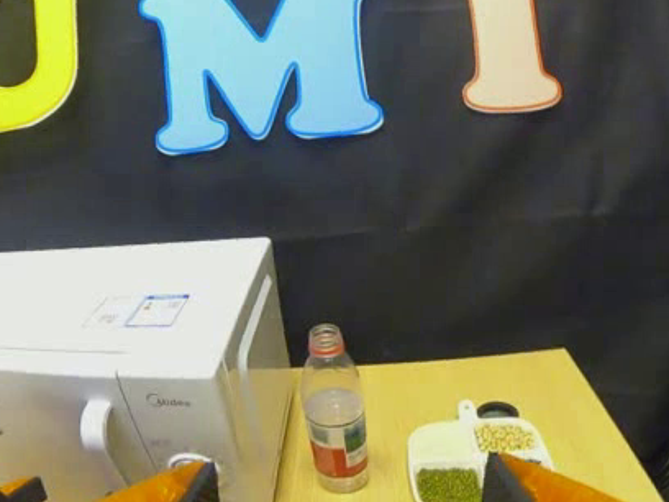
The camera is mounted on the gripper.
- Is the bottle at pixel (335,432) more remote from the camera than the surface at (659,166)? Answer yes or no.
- No
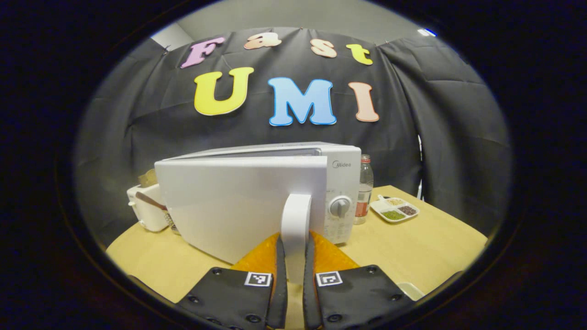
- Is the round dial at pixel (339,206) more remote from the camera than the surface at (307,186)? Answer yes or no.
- Yes
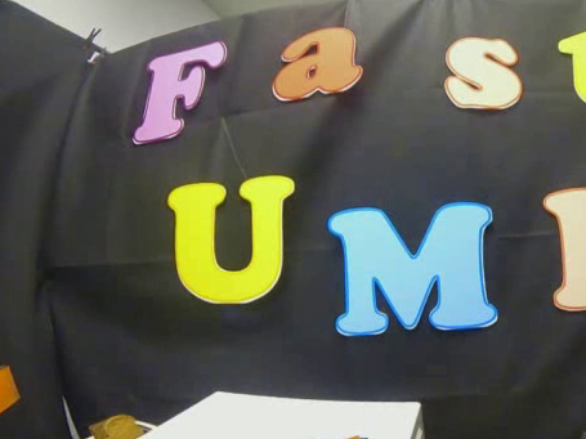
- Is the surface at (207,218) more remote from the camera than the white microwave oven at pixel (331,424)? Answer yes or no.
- Yes
